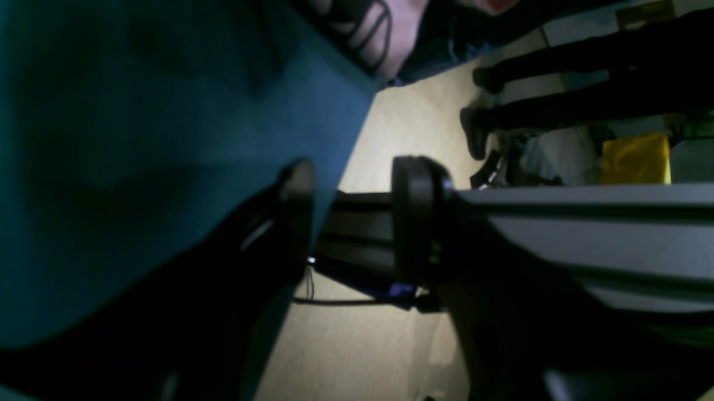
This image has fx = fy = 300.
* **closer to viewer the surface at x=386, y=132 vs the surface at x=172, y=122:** the surface at x=172, y=122
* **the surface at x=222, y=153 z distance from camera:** 4.0 inches
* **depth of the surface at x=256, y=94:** 4.2 inches
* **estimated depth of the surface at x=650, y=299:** 4.8 inches
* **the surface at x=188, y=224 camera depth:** 3.8 inches
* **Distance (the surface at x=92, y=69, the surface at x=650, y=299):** 8.2 inches
